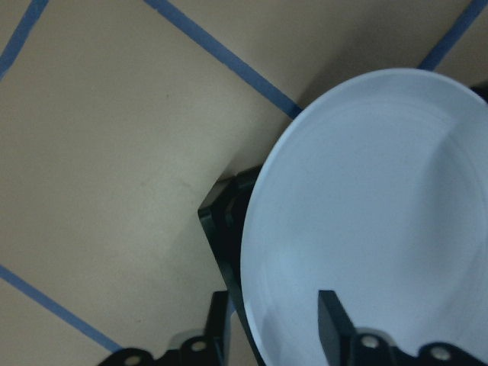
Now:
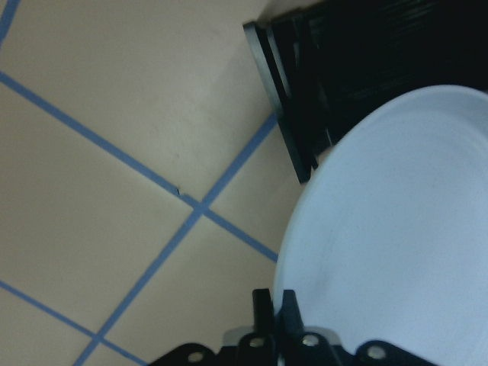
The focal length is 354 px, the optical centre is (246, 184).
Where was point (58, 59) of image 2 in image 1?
[5, 214]
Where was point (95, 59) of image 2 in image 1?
[48, 216]
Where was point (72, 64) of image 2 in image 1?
[21, 220]
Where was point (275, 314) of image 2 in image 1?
on the gripper
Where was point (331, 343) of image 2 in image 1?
on the gripper
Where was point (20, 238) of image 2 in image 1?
out of view
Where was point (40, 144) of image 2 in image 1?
out of view
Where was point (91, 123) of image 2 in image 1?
[38, 284]
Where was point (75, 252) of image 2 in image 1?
out of view
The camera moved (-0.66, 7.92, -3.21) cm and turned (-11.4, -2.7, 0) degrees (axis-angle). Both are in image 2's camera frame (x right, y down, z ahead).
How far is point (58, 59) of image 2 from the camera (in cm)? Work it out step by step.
Same point in image 1: (5, 214)
Lens distortion: small
Without the rotation = (5, 214) rotated by (11.4, 2.7, 0) degrees = (28, 143)
Disparity in y = 143 - 59 = 84 px
Pixels from centre = 143 - 184 = -41 px
Depth = (focal length * move down - pixels from centre * move ahead) / disparity = (354 * 7.92 - (-41) * (-3.21)) / 84 = (2803.68 - 131.61) / 84 = 2672.07 / 84 = 31.8 cm
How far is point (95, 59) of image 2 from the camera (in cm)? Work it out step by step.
Same point in image 1: (48, 216)
Lens distortion: small
Without the rotation = (48, 216) rotated by (11.4, 2.7, 0) degrees = (69, 145)
Disparity in y = 145 - 59 = 86 px
Pixels from centre = 145 - 184 = -39 px
Depth = (focal length * move down - pixels from centre * move ahead) / disparity = (354 * 7.92 - (-39) * (-3.21)) / 86 = (2803.68 - 125.19) / 86 = 2678.49 / 86 = 31.1 cm
